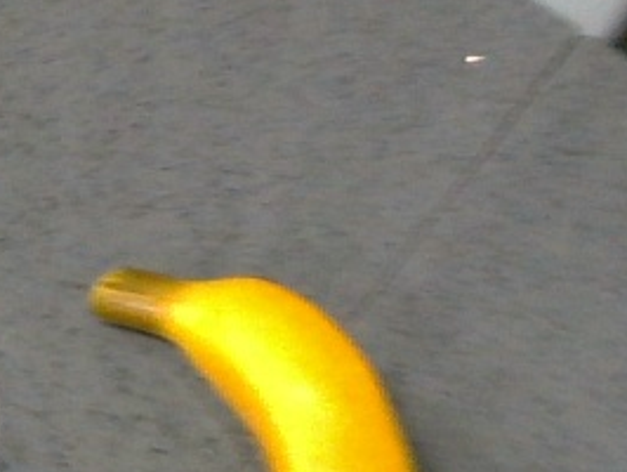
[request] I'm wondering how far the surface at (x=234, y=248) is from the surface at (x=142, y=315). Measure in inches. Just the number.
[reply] 1.8
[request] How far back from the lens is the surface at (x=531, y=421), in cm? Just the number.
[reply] 30.1
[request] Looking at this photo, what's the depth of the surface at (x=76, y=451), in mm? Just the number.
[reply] 268
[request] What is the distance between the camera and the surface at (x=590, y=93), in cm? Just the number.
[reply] 38.1
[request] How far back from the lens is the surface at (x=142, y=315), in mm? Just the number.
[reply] 277
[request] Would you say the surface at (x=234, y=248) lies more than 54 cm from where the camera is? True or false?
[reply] false
